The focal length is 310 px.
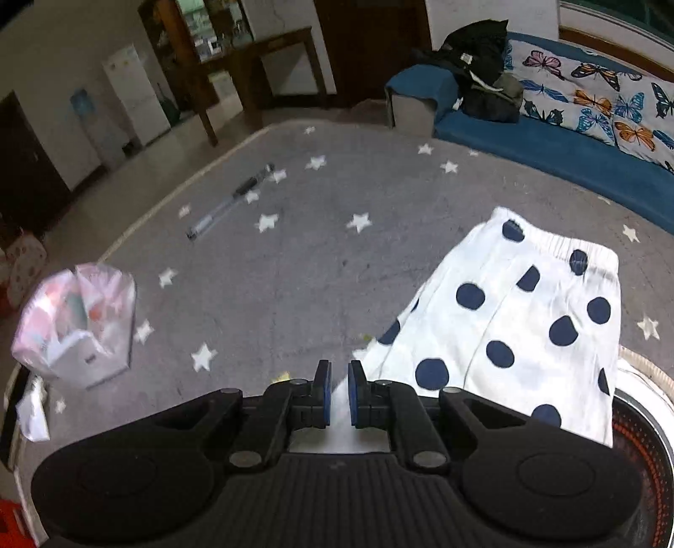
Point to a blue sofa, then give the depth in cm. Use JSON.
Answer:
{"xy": [547, 139], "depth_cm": 88.5}

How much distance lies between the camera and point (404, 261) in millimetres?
249

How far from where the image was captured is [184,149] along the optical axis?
8.760ft

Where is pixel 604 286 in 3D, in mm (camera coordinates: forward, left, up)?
(164, -193, 5)

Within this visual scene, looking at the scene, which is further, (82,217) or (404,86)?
(82,217)

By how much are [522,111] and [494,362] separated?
4.574 ft

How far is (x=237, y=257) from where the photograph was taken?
297 millimetres

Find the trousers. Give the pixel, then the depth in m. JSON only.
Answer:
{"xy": [518, 329], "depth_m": 0.179}

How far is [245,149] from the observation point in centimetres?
46.9

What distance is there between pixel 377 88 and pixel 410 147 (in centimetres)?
219.6

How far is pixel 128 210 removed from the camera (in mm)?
2135

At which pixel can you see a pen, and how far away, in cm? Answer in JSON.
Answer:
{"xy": [229, 202], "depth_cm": 36.4}

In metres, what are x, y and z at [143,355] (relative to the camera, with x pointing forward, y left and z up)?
(0.247, 0.178, -0.059)

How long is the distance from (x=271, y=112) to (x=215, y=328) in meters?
3.07

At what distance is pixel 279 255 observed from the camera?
28.5 cm

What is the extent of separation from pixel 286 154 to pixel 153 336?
30.5cm

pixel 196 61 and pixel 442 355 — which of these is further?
pixel 196 61

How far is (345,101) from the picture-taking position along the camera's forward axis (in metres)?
2.23

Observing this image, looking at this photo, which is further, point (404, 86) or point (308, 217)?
point (404, 86)

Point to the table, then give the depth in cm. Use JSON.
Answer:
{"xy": [294, 252], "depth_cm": 28.2}

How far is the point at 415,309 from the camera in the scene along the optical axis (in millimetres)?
197
